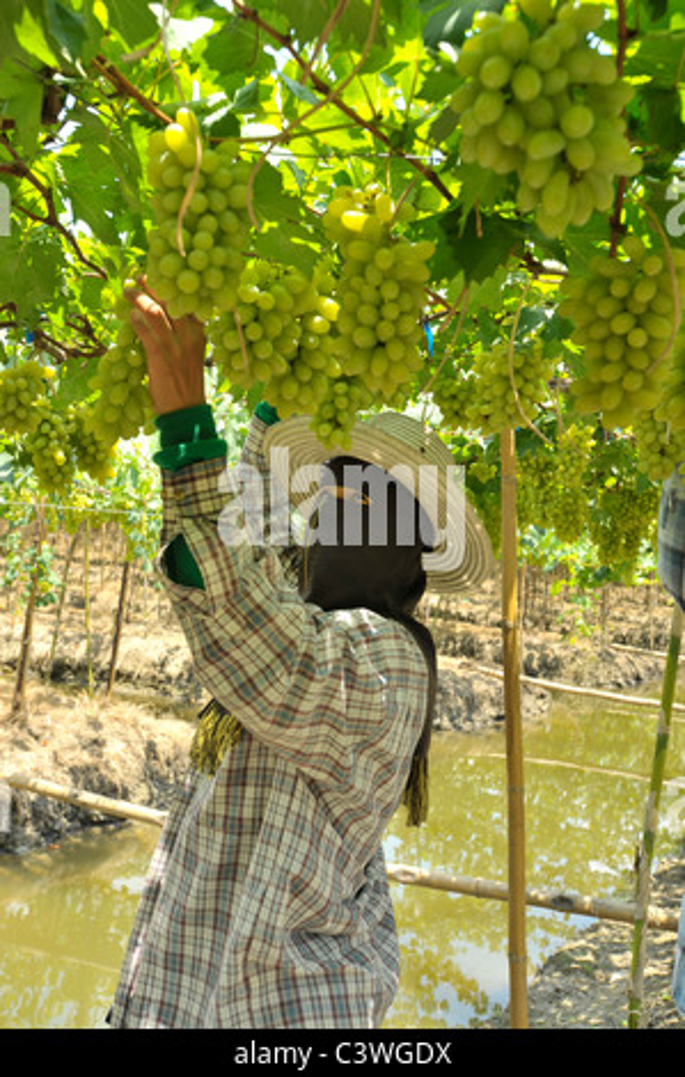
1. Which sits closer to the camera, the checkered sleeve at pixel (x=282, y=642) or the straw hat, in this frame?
The checkered sleeve
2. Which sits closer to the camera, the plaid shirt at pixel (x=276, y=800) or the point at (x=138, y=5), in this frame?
The point at (x=138, y=5)
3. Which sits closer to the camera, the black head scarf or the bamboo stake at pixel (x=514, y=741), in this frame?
The black head scarf
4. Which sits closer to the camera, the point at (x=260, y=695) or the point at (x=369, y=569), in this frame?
The point at (x=260, y=695)
